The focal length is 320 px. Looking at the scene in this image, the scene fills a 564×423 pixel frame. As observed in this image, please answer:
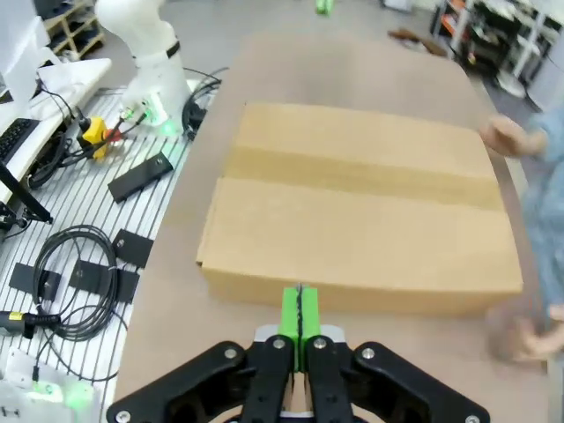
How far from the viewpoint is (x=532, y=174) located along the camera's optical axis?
1.712m

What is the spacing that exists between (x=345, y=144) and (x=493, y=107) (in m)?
2.523

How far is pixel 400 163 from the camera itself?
361 millimetres

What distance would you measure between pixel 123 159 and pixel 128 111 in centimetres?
12.1

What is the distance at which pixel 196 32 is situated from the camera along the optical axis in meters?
2.539

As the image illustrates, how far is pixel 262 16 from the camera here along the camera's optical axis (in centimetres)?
273.8

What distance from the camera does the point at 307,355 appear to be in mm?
102

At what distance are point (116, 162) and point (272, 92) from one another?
417mm

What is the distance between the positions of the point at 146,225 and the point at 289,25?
277.6cm

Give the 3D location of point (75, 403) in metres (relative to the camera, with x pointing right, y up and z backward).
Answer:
(-0.371, -0.328, -0.404)

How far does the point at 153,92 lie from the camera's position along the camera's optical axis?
67.0 centimetres

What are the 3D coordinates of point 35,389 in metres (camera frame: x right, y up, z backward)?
(-0.428, -0.295, -0.361)

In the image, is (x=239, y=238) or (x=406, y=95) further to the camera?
(x=406, y=95)

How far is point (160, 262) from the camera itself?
0.403 metres

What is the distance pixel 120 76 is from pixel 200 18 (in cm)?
117.5

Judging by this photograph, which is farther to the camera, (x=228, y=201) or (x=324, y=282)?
(x=228, y=201)

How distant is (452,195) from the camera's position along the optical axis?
336 mm

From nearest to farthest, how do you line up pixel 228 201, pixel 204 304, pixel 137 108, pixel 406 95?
pixel 228 201, pixel 204 304, pixel 406 95, pixel 137 108

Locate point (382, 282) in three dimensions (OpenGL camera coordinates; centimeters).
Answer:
(9.3, -5.9, -28.2)

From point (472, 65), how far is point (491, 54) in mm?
311

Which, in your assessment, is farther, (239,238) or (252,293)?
(252,293)

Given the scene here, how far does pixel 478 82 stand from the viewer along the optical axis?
2.266 meters

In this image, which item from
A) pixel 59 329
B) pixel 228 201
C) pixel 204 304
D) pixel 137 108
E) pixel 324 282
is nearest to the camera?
pixel 324 282
